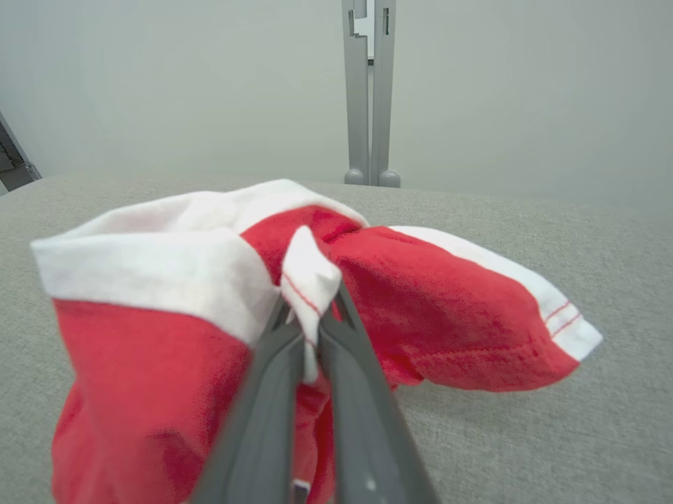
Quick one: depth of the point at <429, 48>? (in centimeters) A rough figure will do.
It's about 53 centimeters away.

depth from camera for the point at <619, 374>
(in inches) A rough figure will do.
I'd say 7 inches.

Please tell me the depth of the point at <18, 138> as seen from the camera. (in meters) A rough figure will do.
Looks like 0.86 meters.

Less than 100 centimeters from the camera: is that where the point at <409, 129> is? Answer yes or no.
Yes.

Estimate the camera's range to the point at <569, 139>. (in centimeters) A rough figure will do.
Estimated at 56 centimeters.

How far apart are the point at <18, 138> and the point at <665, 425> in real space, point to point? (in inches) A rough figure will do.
Straight line: 52 inches.

